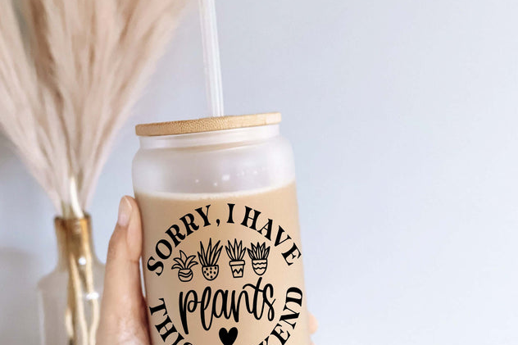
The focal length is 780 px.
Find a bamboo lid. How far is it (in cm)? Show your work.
Pixel: (207, 124)
Endpoints: (135, 131), (279, 118)
Apparent size = √((279 − 135)² + (131 − 118)²) = 145 px
Real size ≈ 6.3 cm
Depth = focal length × real size ÷ apparent size = 780 × 6.3 ÷ 145 = 33.9 cm
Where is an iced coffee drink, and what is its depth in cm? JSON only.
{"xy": [224, 280], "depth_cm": 34.7}
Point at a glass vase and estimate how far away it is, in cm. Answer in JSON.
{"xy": [69, 311], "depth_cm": 49.6}
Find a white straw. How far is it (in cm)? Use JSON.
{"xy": [211, 48], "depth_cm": 36.2}
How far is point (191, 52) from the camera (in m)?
0.485
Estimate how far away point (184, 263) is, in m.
0.350
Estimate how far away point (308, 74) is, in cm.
45.4
